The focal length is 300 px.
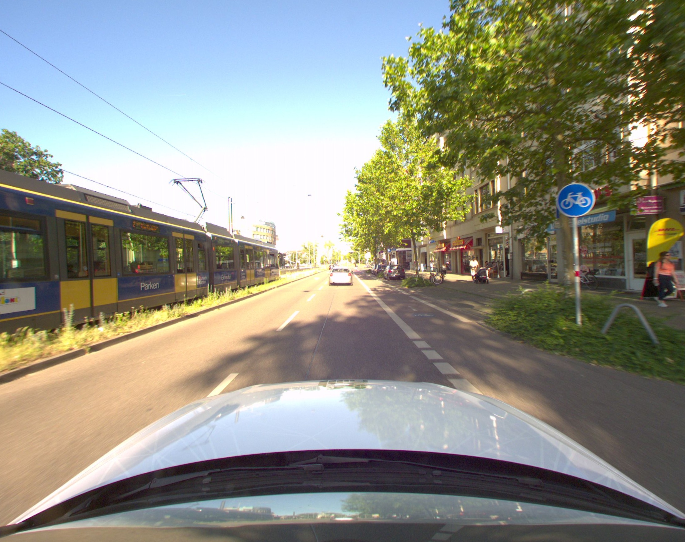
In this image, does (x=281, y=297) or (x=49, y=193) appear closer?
(x=49, y=193)

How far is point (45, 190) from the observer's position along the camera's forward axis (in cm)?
621

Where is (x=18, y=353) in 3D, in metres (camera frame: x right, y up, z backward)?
(-5.04, -1.27, -4.69)

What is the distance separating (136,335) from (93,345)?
45.8 inches

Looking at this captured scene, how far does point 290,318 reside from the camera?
912cm

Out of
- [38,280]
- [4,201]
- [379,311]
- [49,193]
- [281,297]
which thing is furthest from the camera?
[281,297]

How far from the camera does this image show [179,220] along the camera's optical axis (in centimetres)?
1140

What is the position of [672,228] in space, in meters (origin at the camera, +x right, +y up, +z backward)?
(10.55, 1.35, -9.78)

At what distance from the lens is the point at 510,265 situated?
66.7 ft

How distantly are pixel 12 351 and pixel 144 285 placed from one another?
4.20 metres

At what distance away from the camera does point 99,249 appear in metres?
7.29

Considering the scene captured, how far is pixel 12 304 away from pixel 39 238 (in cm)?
131

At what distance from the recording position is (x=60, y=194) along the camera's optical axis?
258 inches

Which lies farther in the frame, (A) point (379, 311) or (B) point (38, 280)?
(A) point (379, 311)

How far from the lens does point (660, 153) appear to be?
5.47 m

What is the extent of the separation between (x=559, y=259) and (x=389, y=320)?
40.1ft

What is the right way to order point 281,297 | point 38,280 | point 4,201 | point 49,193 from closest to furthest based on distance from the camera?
point 4,201 → point 38,280 → point 49,193 → point 281,297

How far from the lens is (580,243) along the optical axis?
14.6 m

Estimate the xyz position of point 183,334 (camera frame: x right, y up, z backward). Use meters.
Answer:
(-3.71, -1.45, -7.06)

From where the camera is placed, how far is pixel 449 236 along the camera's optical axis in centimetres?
3173

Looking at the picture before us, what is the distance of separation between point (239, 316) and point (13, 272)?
16.6 feet

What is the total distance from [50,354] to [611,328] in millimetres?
9443

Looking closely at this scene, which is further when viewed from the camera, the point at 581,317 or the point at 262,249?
the point at 262,249
